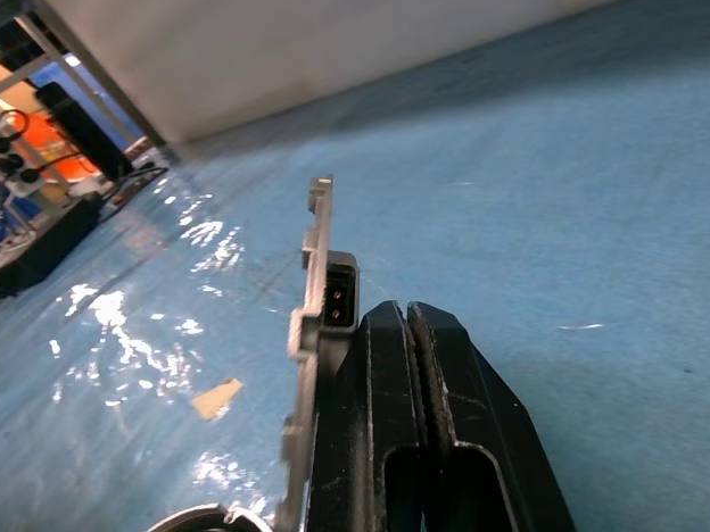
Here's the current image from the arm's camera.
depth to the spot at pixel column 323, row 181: 10.9 cm.
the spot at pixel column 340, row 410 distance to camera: 6.5 cm.
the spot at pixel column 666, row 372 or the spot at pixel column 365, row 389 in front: The spot at pixel column 365, row 389.
